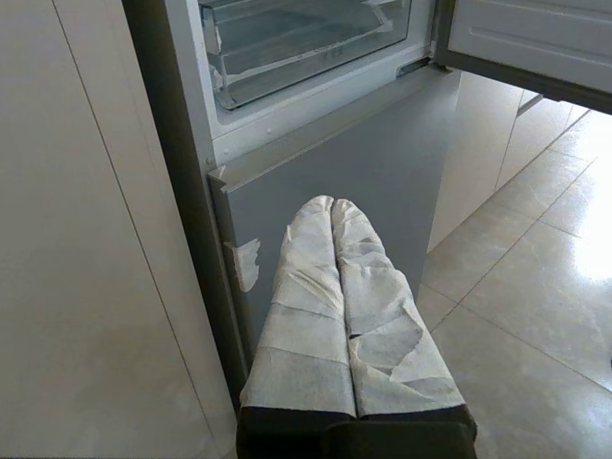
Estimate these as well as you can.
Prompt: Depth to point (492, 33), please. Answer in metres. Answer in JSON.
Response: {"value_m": 0.75}

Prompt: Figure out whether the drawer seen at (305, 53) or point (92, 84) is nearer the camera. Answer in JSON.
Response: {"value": "point (92, 84)"}

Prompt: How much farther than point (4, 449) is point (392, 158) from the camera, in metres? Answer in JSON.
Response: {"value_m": 0.22}

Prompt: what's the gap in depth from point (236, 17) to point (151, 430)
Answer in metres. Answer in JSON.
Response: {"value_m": 0.23}

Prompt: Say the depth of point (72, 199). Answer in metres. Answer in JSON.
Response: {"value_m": 0.53}

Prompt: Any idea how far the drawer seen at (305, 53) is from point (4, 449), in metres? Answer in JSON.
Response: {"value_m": 0.72}

